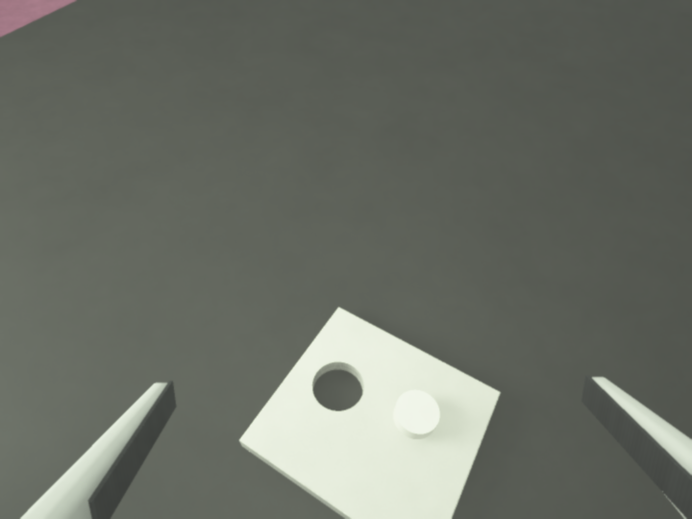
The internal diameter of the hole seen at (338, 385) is 0.027 m.
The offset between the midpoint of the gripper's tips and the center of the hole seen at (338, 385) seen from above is 0.050 m.
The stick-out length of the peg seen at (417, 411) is 0.008 m.
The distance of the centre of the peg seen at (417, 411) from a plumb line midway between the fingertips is 0.045 m.
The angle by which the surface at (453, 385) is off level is 0 degrees.
